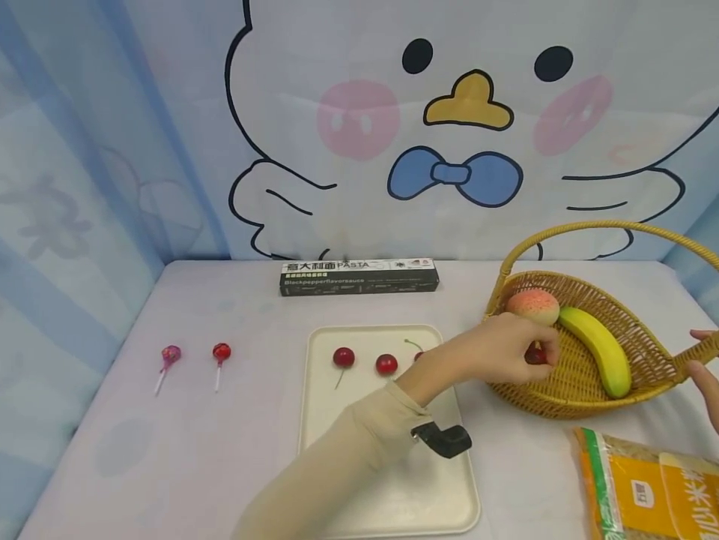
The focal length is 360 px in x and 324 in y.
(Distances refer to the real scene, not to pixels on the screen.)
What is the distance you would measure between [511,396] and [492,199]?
0.337 metres

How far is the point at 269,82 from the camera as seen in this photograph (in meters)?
0.480

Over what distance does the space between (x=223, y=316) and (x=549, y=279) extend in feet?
1.833

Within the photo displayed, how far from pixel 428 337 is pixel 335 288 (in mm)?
186

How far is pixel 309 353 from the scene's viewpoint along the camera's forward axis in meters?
0.570

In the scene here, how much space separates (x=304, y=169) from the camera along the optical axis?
22.51 inches

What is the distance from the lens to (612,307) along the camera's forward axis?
559 millimetres

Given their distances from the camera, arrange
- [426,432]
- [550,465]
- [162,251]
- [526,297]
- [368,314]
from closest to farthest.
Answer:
1. [426,432]
2. [550,465]
3. [526,297]
4. [368,314]
5. [162,251]

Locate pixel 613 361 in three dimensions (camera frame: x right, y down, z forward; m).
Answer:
(0.367, 0.146, 0.513)

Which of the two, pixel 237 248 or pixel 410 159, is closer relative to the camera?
pixel 410 159

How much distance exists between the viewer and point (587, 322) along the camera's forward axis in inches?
22.40

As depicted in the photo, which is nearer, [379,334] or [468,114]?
[468,114]

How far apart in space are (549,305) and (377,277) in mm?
283

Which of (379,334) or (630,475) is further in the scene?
(379,334)

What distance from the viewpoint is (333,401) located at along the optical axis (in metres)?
0.518

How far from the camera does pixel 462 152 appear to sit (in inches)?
22.12

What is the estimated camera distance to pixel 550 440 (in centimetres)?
48.4

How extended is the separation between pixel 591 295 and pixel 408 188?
13.92 inches

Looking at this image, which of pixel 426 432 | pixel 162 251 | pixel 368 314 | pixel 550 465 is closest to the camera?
pixel 426 432

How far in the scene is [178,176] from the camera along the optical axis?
1.947 ft

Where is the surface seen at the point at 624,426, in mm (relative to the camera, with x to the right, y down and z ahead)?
(363, 237, 483)

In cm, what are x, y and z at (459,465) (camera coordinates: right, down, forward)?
(12.7, 27.4, 45.5)

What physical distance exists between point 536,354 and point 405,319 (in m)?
0.240
